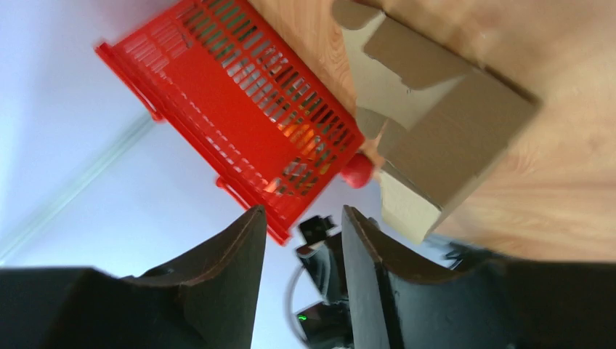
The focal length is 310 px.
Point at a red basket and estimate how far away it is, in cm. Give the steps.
Position in the image: (219, 79)
Edges: (191, 144), (292, 51)
Size in pixels = √((292 − 191)² + (144 − 51)²) = 137 px
Real size ≈ 23.2 cm
Depth = focal length × real size / size in pixels = 310 × 23.2 / 137 = 52.5 cm
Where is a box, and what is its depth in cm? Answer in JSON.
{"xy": [443, 113], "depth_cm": 20.9}
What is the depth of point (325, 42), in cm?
40.4
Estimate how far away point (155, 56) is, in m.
0.495
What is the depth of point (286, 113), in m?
0.530
